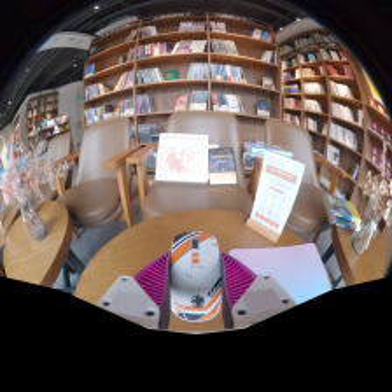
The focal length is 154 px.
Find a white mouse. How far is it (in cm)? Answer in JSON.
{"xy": [196, 270], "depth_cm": 12.1}
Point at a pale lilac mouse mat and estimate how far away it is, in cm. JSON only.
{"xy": [289, 272], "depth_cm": 26.2}
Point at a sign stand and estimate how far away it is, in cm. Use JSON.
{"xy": [275, 193], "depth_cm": 32.8}
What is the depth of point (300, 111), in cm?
211.2
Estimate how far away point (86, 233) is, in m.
1.025
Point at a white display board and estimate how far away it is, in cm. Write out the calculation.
Pixel: (182, 158)
Endpoints: (156, 158), (207, 158)
Span in pixels = 207 - 156 = 51 px
True span ≈ 28.5 cm
Depth = focal length * true span / span in pixels = 154 * 28.5 / 51 = 86.1 cm
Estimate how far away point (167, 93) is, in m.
1.593
